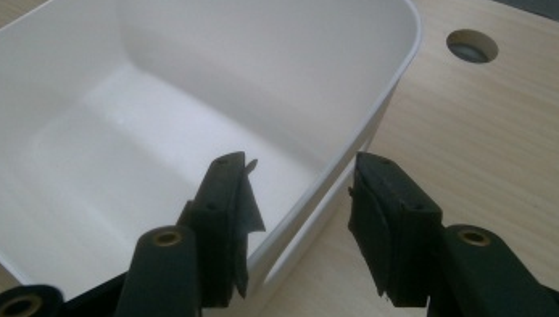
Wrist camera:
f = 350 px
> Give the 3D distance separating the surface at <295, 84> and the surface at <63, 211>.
Roughly 19.3 centimeters.
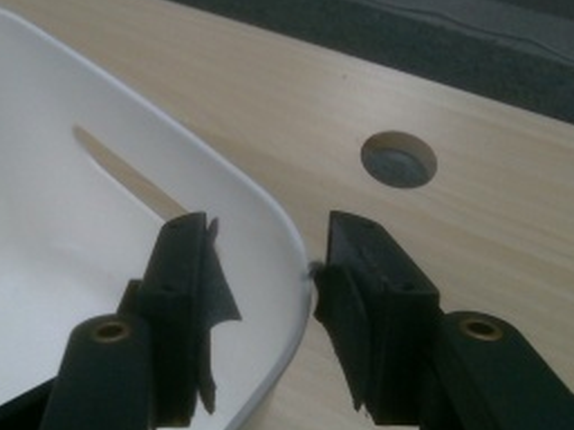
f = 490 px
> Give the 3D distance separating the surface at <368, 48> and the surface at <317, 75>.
Roughly 102.9 centimeters.
